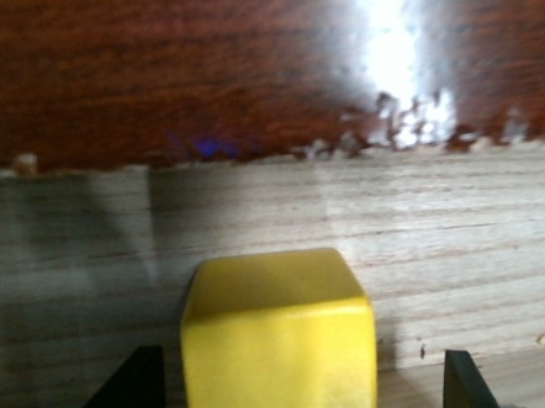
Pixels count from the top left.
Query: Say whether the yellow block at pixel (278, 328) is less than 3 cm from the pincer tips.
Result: no
